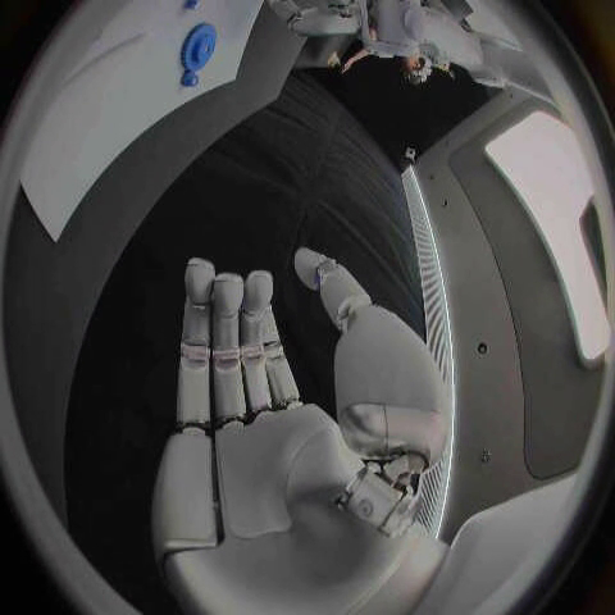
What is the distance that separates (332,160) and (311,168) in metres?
0.358

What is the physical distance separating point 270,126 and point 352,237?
887 millimetres

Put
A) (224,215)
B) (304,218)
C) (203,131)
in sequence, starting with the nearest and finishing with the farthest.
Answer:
(203,131), (224,215), (304,218)

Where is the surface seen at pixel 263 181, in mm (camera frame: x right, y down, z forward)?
(-210, -541, 820)

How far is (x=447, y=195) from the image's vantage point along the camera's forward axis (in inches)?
78.96

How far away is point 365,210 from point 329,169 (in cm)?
45.6

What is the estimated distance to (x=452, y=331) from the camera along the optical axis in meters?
1.744

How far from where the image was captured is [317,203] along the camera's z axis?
1.046 meters

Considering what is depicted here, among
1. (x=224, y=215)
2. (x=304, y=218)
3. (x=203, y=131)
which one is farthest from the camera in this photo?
(x=304, y=218)

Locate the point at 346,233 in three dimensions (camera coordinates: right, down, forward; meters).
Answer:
(0.315, -0.421, 1.171)

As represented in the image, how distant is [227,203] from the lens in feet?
2.223

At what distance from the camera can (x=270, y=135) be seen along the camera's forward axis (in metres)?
0.927

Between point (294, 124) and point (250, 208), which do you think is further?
point (294, 124)

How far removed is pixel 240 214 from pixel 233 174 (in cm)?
20.0

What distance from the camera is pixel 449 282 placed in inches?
75.55

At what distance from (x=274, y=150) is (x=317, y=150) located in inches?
18.41

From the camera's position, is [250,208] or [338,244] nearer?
[250,208]

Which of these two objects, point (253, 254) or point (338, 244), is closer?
point (253, 254)

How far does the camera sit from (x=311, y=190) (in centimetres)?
104.3

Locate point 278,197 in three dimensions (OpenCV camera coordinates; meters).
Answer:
(-0.129, -0.475, 0.861)

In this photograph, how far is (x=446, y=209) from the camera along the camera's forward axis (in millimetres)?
2036

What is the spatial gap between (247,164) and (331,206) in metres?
0.605

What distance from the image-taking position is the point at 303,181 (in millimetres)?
1008
